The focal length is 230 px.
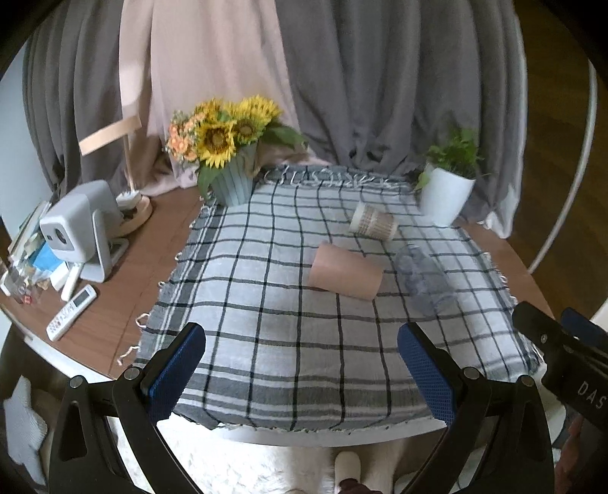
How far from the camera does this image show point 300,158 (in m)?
0.67

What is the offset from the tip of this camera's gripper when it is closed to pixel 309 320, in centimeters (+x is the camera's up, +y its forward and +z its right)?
(-5.8, 21.0, 1.3)

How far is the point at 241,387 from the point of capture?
26.0 centimetres

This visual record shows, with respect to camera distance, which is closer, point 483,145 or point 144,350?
point 144,350

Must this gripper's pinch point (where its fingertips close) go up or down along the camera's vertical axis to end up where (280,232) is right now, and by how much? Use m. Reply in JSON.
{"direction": "up", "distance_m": 0.089}

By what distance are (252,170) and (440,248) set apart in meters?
0.48

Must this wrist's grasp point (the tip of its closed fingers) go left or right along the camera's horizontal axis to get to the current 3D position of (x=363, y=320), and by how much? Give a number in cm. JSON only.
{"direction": "right", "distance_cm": 9.5}

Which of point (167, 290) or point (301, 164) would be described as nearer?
point (167, 290)

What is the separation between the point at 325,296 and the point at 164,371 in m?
0.32

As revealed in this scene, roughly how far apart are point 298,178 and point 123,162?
0.66 m

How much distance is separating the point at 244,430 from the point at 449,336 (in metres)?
0.34

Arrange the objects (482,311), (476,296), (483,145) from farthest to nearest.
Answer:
(483,145)
(476,296)
(482,311)

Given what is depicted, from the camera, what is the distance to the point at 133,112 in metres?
0.46

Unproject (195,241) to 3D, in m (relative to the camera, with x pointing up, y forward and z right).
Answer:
(0.036, 0.467, -0.226)

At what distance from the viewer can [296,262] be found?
428 millimetres

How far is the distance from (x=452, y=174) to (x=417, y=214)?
0.527 feet

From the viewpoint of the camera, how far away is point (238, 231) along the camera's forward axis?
0.49 metres

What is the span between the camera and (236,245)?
0.45 m

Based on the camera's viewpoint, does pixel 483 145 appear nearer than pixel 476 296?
No

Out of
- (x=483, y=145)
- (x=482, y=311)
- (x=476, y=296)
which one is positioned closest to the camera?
(x=482, y=311)

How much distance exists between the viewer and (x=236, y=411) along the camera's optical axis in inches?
9.30

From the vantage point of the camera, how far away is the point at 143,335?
0.977 feet

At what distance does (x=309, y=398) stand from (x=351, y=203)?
486 mm

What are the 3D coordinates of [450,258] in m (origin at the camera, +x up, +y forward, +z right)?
(0.000, 0.447, 0.334)

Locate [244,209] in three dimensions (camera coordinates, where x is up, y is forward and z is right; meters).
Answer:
(0.120, 0.561, -0.140)

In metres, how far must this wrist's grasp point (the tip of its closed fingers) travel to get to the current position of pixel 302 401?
0.19

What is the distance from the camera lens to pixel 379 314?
349 millimetres
